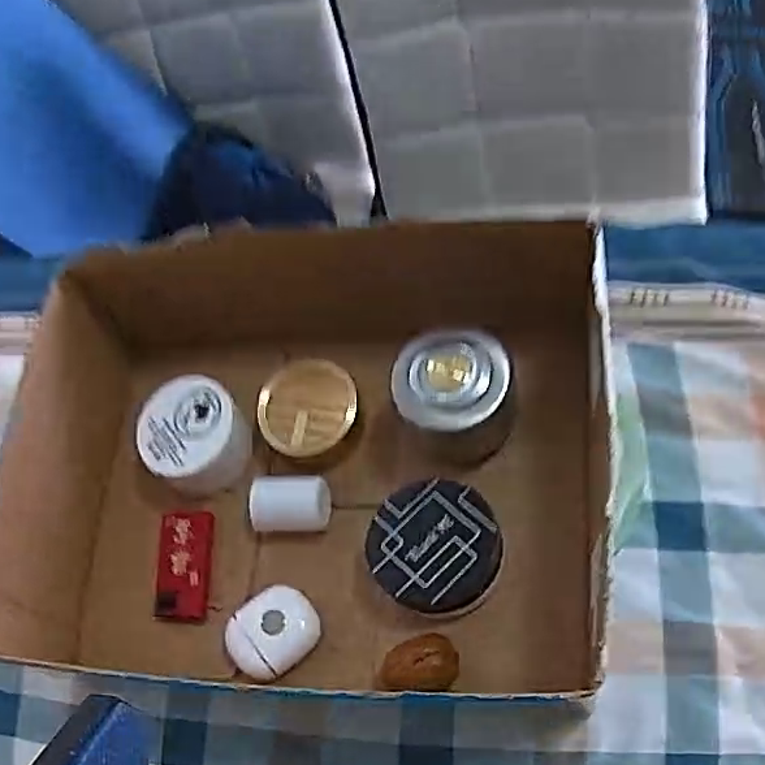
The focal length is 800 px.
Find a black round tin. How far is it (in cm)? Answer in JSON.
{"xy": [433, 557], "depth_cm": 43.6}
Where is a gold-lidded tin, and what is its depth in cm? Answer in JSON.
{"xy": [310, 407], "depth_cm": 48.7}
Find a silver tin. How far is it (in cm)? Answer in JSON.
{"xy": [453, 377], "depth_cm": 44.7}
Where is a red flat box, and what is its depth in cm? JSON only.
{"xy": [186, 563], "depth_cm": 47.2}
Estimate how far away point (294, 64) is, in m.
0.891
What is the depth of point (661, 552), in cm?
45.7
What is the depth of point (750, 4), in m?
1.440
